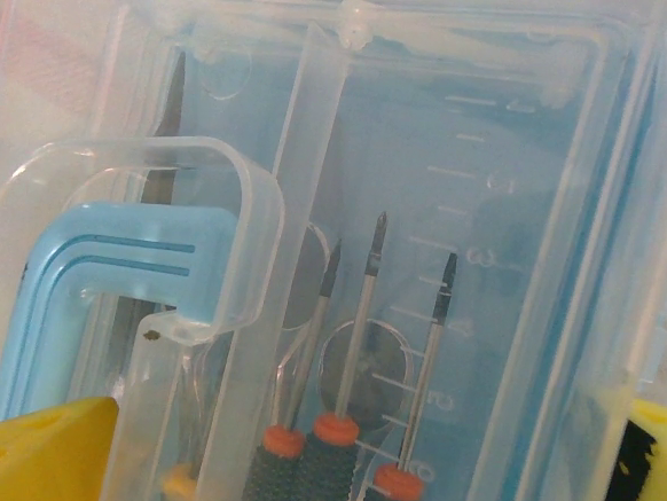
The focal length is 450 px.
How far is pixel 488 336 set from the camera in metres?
0.169

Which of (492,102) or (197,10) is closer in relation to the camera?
(492,102)

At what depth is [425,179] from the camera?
0.610ft

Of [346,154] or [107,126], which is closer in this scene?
[346,154]

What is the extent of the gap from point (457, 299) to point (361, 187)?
63 millimetres

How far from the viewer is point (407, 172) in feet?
0.622

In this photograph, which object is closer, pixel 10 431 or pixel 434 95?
pixel 10 431

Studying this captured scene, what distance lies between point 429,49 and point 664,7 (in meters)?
0.083

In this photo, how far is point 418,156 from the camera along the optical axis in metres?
0.188

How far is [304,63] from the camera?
0.693 feet

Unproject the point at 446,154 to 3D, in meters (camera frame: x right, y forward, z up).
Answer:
(0.046, 0.184, 0.039)

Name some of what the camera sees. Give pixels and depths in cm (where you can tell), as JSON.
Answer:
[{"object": "lid", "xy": [530, 147], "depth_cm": 17.1}, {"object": "blue handle", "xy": [107, 286]}]

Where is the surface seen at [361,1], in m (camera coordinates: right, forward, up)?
(0.013, 0.203, 0.113)

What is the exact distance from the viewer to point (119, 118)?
0.257m

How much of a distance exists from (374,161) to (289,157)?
39mm

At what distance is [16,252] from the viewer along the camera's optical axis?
28.5 centimetres

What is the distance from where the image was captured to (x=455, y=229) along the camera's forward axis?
0.587 ft
